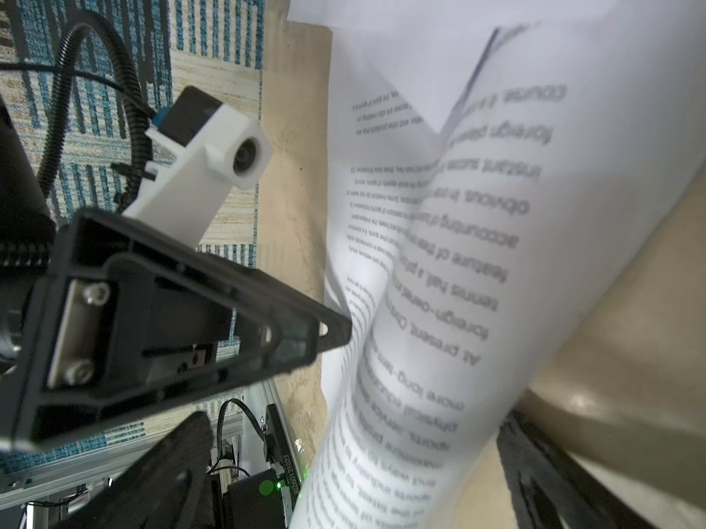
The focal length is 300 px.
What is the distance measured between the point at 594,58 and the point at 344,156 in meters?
0.137

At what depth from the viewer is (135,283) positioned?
3.87 inches

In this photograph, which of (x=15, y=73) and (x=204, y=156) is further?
(x=15, y=73)

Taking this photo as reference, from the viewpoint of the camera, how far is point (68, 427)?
0.085m

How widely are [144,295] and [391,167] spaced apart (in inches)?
4.37

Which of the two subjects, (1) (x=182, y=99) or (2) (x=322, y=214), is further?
(2) (x=322, y=214)

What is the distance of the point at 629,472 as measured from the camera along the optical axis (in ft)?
0.237

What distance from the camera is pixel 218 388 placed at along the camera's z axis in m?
0.098

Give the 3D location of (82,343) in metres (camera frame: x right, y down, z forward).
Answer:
(-0.080, 0.022, 0.090)

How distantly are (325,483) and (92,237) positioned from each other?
0.385 feet

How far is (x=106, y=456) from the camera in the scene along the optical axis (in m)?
0.575

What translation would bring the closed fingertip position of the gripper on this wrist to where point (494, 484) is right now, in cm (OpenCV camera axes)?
(5.1, 2.5, 1.2)

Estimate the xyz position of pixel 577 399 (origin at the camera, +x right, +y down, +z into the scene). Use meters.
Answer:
(0.062, 0.035, 0.082)

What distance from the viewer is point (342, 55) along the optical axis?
18.0 centimetres

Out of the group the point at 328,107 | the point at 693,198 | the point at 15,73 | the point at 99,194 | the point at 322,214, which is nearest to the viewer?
the point at 693,198

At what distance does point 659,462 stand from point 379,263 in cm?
11.5

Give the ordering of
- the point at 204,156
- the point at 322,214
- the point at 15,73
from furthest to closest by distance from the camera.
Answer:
the point at 15,73 > the point at 322,214 > the point at 204,156

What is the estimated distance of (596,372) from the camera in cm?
7.7

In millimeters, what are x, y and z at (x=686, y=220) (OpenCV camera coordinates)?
(69, -9, 61)

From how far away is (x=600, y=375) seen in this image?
77 mm

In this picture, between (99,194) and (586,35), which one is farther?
(99,194)

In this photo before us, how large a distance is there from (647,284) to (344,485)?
11.1 centimetres

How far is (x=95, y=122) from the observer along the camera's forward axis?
0.379m

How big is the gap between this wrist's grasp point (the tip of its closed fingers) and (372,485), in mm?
24

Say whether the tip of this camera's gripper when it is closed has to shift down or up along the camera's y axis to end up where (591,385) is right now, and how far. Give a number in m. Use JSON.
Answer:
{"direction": "up", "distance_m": 0.019}

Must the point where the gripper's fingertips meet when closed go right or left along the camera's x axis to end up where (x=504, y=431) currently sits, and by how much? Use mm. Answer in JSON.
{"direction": "right", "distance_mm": 47}

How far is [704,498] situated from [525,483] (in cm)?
3.5
